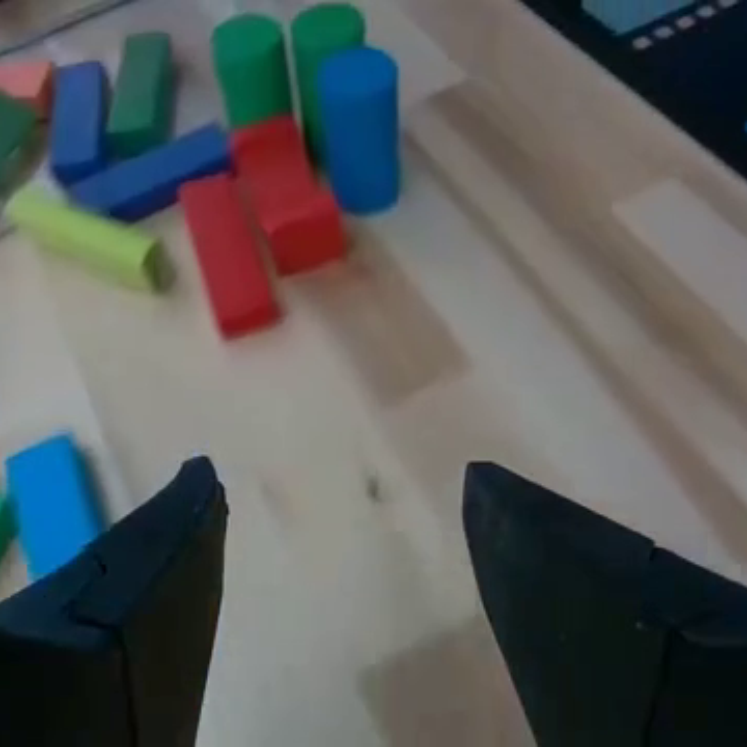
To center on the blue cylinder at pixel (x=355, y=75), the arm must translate right.
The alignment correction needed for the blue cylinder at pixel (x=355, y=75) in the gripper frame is 2 cm right and 8 cm up.
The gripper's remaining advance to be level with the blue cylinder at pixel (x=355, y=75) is 17 cm.
